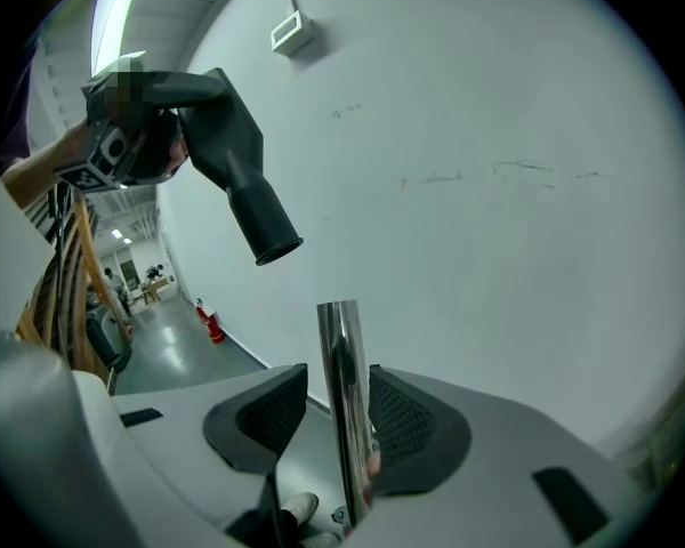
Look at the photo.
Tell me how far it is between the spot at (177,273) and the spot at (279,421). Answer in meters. 2.380 m
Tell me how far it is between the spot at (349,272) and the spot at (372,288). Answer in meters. 0.059 m
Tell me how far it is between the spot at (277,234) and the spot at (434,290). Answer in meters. 0.272 m
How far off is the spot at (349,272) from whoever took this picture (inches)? 14.4 in
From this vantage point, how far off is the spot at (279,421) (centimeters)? 6.9 cm
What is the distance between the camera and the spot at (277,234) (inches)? 4.4 in
